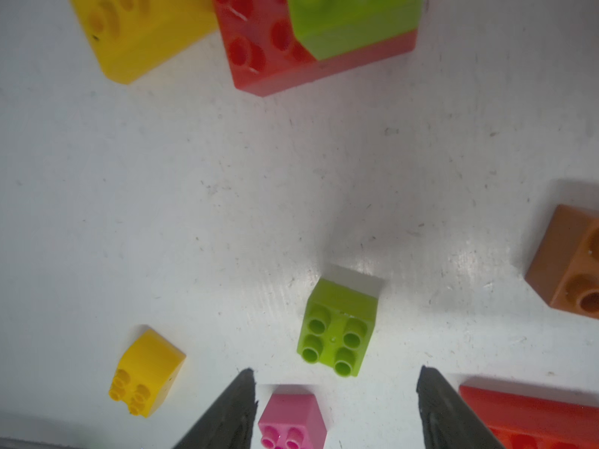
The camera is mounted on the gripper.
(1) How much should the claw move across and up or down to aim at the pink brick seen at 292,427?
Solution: 0.8 inches to the left and 2.9 inches down to line up with the pink brick seen at 292,427.
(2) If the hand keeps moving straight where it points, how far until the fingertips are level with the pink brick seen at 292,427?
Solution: 0.8 inches.
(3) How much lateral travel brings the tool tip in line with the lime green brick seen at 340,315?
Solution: It's 0.2 inches to the right.
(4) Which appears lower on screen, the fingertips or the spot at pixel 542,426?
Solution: The spot at pixel 542,426 is lower in the image.
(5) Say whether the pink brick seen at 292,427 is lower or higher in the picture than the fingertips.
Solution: In the picture, the pink brick seen at 292,427 appears lower than the fingertips.
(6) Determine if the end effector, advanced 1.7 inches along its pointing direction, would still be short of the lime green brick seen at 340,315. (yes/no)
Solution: No.
